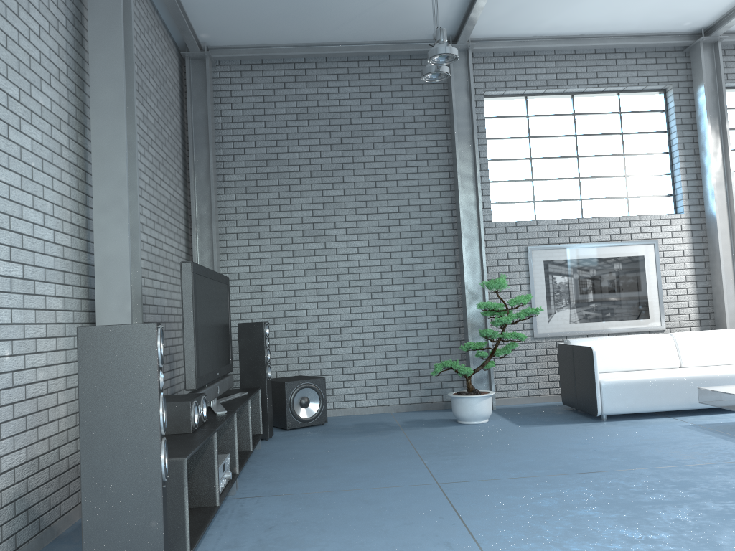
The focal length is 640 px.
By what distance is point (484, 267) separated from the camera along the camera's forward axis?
6.70 metres

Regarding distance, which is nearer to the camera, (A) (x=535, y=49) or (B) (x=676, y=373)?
(B) (x=676, y=373)

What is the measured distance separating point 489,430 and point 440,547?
2815 millimetres

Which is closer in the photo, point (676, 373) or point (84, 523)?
point (84, 523)

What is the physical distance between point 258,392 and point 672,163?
539 centimetres

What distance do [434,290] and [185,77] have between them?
358 cm

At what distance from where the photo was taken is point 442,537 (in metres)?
2.92

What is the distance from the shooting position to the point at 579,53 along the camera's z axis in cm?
725

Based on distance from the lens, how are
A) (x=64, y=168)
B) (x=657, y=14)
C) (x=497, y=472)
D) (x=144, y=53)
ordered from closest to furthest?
1. (x=64, y=168)
2. (x=497, y=472)
3. (x=144, y=53)
4. (x=657, y=14)

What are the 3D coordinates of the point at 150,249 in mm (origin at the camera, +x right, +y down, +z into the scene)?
(-1796, -217, 5264)

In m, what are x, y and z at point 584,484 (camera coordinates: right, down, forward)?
(1.25, 1.20, 3.65)

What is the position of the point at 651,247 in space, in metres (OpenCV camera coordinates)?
(3.18, -0.31, 7.12)

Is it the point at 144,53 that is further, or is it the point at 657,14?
the point at 657,14

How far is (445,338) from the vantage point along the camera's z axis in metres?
6.93

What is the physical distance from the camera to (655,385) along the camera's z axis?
18.4 ft

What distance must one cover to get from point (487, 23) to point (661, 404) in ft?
13.5

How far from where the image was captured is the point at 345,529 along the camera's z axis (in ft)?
10.2

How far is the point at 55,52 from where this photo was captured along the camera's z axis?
356 cm

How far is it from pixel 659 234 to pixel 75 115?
19.9 feet

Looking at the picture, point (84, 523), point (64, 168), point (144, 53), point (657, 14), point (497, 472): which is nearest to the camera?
point (84, 523)

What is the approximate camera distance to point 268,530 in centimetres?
315

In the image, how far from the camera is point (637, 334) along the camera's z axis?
6416mm

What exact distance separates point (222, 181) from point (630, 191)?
464 cm
